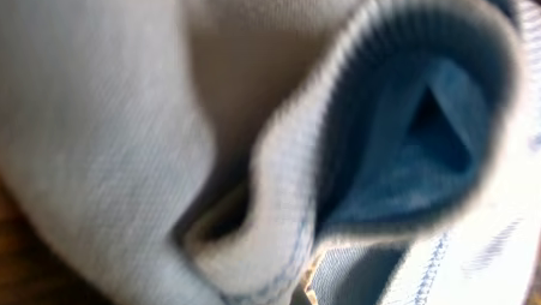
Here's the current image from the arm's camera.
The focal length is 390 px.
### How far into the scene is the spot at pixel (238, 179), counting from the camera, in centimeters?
7.2

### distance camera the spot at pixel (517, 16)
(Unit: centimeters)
6.9

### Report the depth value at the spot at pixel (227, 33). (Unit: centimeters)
7.8

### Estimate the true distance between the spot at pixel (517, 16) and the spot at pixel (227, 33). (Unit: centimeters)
5.2

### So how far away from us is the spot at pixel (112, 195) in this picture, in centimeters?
6.3

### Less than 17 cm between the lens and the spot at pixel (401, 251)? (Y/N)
Y

